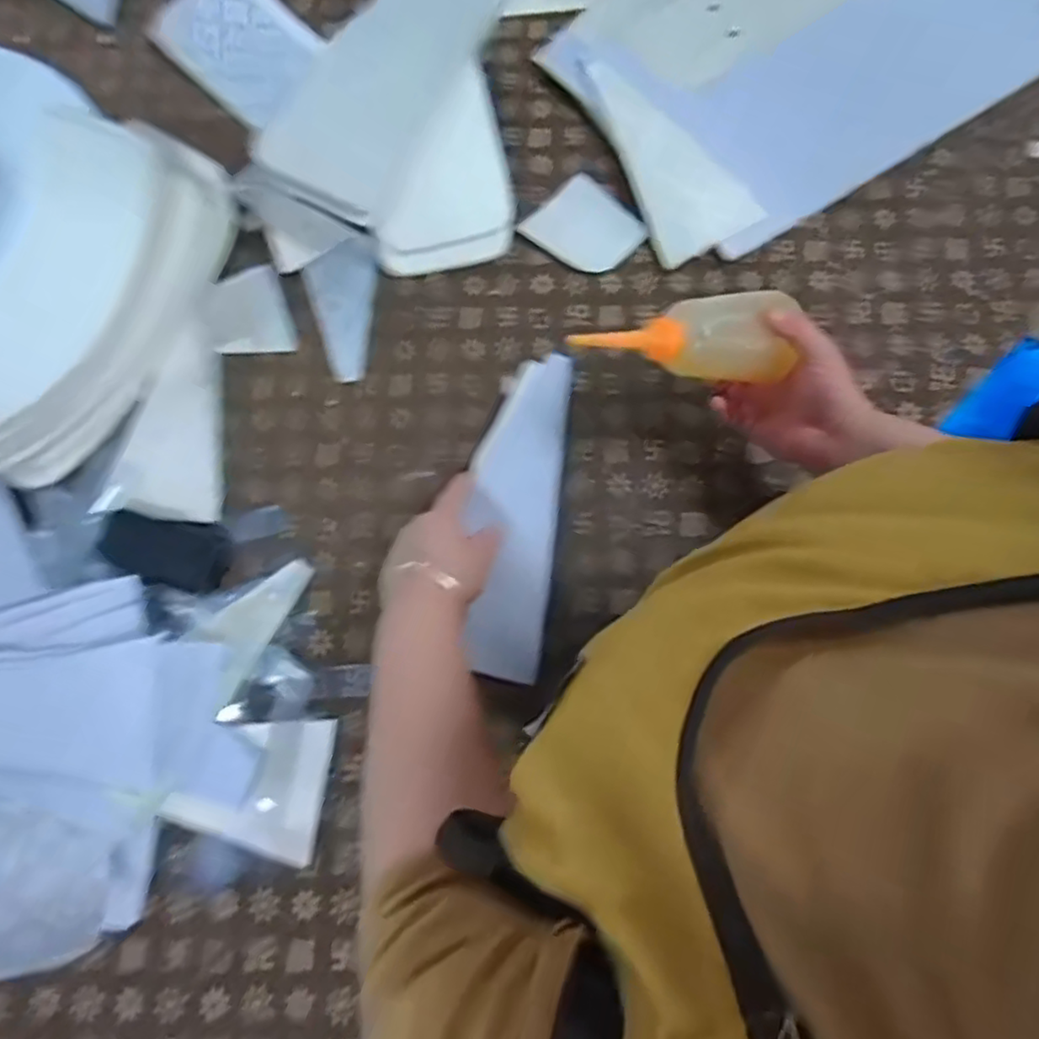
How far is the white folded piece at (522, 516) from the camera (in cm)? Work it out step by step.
Opposite edges: (531, 360), (497, 679)
True size ≈ 27.6 cm
Apparent size = √((531 − 497)² + (679 − 360)²) = 321 px
Focal length ≈ 670 px
Distance = focal length × true size ÷ apparent size = 670 × 27.6 ÷ 321 = 57.6 cm
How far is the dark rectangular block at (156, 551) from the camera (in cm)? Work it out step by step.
Opposite edges: (98, 543), (231, 562)
True size ≈ 11.8 cm
Apparent size = √((231 − 98)² + (562 − 543)²) = 134 px
Distance = focal length × true size ÷ apparent size = 670 × 11.8 ÷ 134 = 59.0 cm
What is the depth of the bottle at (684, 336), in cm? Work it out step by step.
Opposite edges: (567, 345), (770, 328)
True size ≈ 14.9 cm
Apparent size = √((770 − 567)² + (345 − 328)²) = 204 px
Distance = focal length × true size ÷ apparent size = 670 × 14.9 ÷ 204 = 48.9 cm
